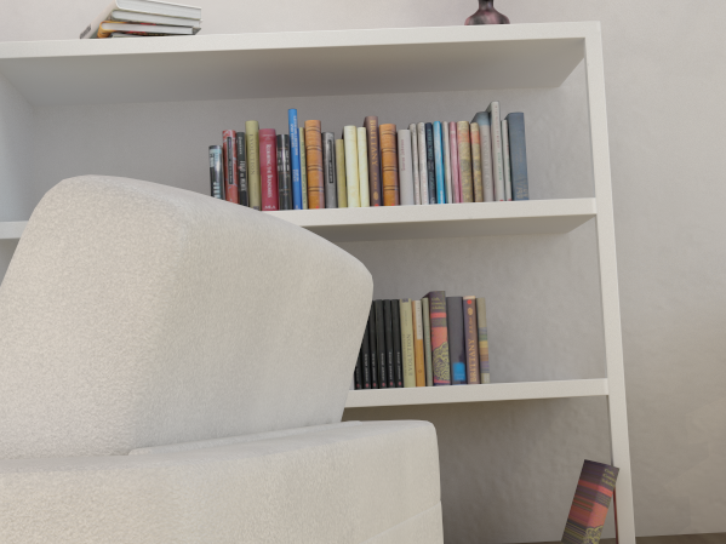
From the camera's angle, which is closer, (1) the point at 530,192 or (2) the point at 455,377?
(2) the point at 455,377

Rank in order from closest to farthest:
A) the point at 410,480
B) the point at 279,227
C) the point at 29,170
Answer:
1. the point at 279,227
2. the point at 410,480
3. the point at 29,170

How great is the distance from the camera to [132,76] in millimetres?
2954

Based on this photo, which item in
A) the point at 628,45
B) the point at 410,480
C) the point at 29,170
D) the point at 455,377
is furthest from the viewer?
the point at 628,45

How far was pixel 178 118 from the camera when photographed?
10.5 ft

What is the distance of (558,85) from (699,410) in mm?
1057

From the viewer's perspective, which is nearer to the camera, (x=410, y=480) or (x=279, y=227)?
(x=279, y=227)

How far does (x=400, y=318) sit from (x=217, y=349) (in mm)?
1740

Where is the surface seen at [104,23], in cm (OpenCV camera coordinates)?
(-68, -65, 282)

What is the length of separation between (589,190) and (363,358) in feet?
3.15

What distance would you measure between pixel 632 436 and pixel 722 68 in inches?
45.5

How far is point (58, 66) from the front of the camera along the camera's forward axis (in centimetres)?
283

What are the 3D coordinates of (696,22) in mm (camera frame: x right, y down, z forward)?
(1016, -760, 3337)

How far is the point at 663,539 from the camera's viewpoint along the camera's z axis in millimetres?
3066

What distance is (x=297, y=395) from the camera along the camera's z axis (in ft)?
4.35

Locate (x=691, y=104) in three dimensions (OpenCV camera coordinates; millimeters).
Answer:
(995, -506, 3307)

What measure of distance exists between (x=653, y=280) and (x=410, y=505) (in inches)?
82.3

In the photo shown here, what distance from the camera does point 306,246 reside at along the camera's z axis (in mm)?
1251

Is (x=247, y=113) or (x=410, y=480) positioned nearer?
(x=410, y=480)

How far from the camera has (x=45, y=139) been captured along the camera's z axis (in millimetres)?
3184

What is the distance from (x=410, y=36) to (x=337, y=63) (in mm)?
235

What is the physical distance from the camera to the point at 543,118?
3.28 meters

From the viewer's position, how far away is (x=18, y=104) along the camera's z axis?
9.93ft
